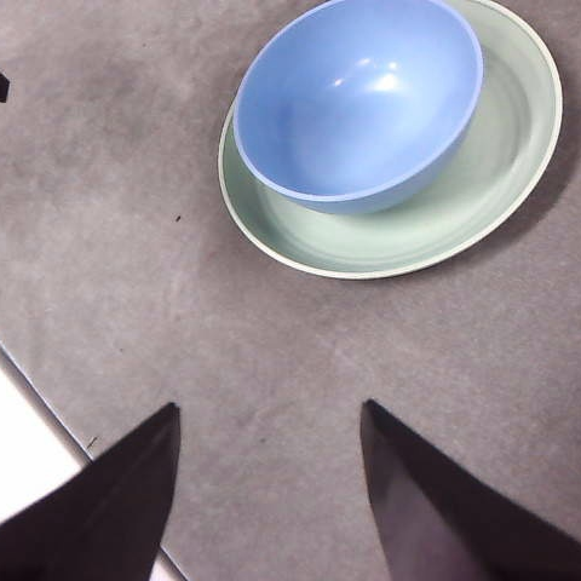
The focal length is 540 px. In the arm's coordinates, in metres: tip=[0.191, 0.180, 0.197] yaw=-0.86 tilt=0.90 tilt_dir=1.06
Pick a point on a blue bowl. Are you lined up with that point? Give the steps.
Blue bowl: at (356, 102)
Spot straight below the gripper: (408, 497)
Error right in the picture ≈ -0.004 m
Error up in the picture ≈ 0.236 m
Picture right, in the arm's axes = (cos(yaw), sin(yaw)) = (cos(-0.86), sin(-0.86)) = (0.652, -0.758)
Picture up, in the arm's axes = (-sin(yaw), cos(yaw)) = (0.758, 0.652)
Move = error right · picture right + error up · picture up = -0.004 · (0.652, -0.758) + 0.236 · (0.758, 0.652) = (0.176, 0.157) m
Target = tip + move = (0.191, 0.180) + (0.176, 0.157) = (0.367, 0.337) m
Distance to move = √(0.176² + 0.157²) = 0.236 m
Lined up (within 0.02 m)? 0.236 ≥ 0.02, so no
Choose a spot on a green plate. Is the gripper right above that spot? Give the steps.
Green plate: at (501, 160)
Spot straight below the gripper: (408, 497)
Error right in the picture ≈ 0.072 m
Error up in the picture ≈ 0.173 m
Picture right, in the arm's axes = (cos(yaw), sin(yaw)) = (cos(-0.86), sin(-0.86)) = (0.652, -0.758)
Picture up, in the arm's axes = (-sin(yaw), cos(yaw)) = (0.758, 0.652)
Move = error right · picture right + error up · picture up = 0.072 · (0.652, -0.758) + 0.173 · (0.758, 0.652) = (0.178, 0.058) m
Target = tip + move = (0.191, 0.180) + (0.178, 0.058) = (0.369, 0.238) m
Distance to move = √(0.178² + 0.058²) = 0.187 m
Lined up (within 0.02 m)? 0.187 ≥ 0.02, so no
